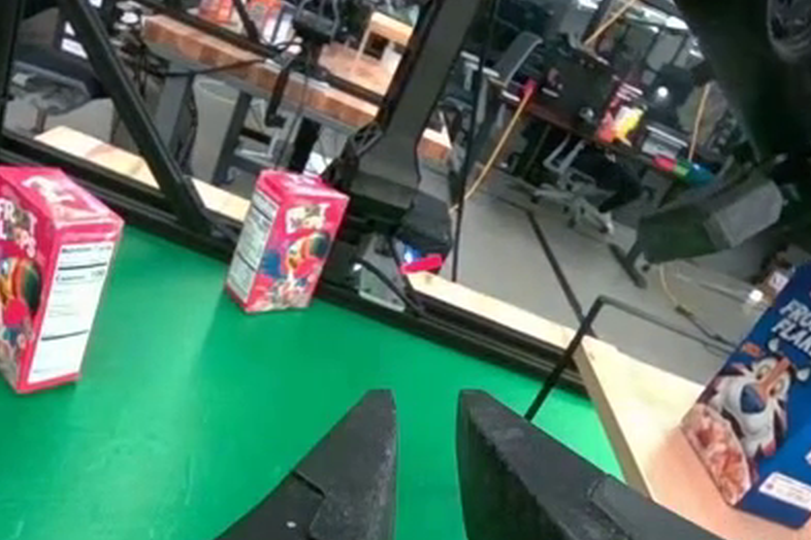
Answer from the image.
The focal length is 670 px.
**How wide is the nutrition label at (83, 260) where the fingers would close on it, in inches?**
1.2 inches

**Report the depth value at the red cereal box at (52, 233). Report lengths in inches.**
14.6 inches

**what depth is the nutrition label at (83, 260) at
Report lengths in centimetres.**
39.1 centimetres

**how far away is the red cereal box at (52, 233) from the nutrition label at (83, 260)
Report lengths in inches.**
1.0 inches

